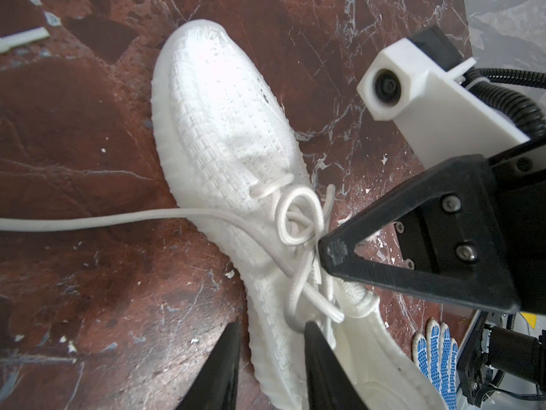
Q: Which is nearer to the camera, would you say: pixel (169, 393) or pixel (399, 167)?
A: Pixel (169, 393)
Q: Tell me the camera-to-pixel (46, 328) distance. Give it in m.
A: 0.107 m
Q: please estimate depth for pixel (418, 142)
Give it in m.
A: 0.149 m
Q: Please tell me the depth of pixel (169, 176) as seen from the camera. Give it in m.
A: 0.129 m
